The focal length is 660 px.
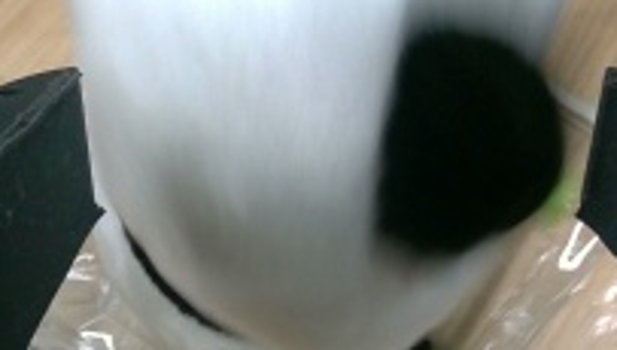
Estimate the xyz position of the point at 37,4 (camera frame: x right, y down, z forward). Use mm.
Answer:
(-156, -99, 373)

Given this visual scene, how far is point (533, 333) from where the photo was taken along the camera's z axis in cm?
28.0

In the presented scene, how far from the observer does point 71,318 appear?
29.6 centimetres

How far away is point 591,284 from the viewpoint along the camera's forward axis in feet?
0.937

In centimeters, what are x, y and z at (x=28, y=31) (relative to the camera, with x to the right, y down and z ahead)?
(-15.8, -8.1, 36.5)

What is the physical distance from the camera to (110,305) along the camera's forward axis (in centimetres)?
29.6

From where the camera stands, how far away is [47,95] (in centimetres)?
8.6

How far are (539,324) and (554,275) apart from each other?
0.022 metres

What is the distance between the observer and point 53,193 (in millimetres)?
86

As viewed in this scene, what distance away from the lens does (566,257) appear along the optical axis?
29.1 centimetres

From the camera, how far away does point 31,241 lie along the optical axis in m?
0.082

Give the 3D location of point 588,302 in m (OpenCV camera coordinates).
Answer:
(0.118, 0.053, 0.283)

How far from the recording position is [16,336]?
79mm

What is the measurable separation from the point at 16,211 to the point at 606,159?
0.259 ft
